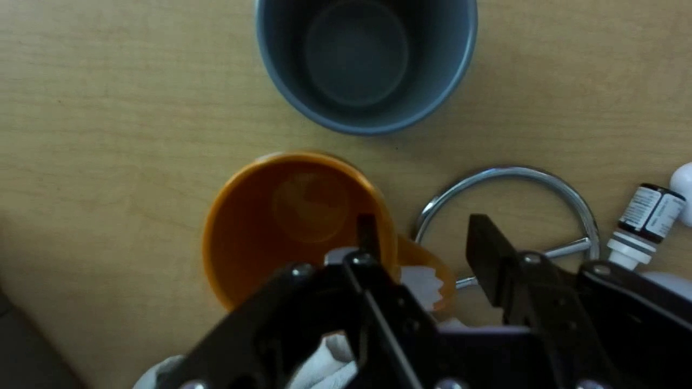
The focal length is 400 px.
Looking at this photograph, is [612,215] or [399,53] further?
[612,215]

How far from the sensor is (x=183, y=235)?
0.870 feet

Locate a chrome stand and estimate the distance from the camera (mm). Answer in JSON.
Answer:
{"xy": [508, 172], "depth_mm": 259}

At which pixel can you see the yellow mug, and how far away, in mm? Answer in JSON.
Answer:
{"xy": [259, 233], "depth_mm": 239}

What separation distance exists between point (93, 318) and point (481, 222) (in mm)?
268

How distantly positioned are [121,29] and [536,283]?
0.257 meters

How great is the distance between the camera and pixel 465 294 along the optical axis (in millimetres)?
282

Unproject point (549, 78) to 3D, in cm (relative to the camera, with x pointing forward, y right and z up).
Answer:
(25.3, 12.8, 7.5)

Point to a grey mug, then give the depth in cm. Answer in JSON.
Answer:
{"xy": [362, 60], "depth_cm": 24.2}

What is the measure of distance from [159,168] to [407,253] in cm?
16.7

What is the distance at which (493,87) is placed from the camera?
0.830ft

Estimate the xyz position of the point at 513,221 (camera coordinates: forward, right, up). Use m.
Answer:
(0.272, 0.113, -0.017)

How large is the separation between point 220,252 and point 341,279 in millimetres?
85

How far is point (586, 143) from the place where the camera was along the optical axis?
0.864 feet

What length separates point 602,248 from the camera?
27.9 centimetres

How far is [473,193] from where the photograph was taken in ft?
0.876

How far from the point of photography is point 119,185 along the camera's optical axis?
256mm

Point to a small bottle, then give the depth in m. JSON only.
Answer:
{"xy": [649, 213], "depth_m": 0.254}

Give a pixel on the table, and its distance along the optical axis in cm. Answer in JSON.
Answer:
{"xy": [108, 108], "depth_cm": 24.6}

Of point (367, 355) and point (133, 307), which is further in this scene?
point (133, 307)

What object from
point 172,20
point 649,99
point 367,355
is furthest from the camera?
point 649,99

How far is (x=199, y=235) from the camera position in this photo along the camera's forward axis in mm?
266
